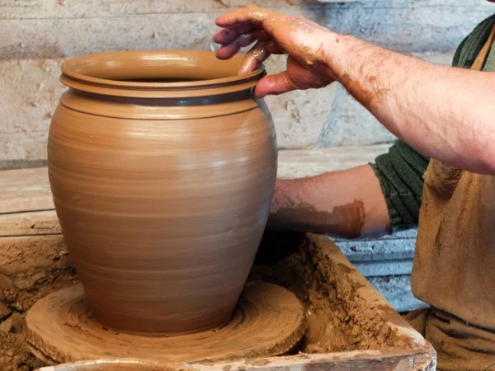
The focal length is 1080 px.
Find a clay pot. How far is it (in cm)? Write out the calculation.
Location: (162, 185)
Opposite edges: (154, 51), (169, 333)
Size in pixels = sqrt((169 - 154)^2 + (333 - 51)^2) = 282 px
Physical size: about 36.2 cm
Distance from the camera = focal length * physical size / size in pixels = 1080 * 36.2 / 282 = 138.6 cm
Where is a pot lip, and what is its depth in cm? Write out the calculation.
Location: (147, 84)
Opposite edges: (63, 71), (264, 72)
Size in pixels = sqrt((264 - 63)^2 + (72 - 71)^2) = 201 px
Physical size: about 25.8 cm
Distance from the camera = focal length * physical size / size in pixels = 1080 * 25.8 / 201 = 138.6 cm
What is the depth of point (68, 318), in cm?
148.7
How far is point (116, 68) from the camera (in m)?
1.546
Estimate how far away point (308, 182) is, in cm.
172.8
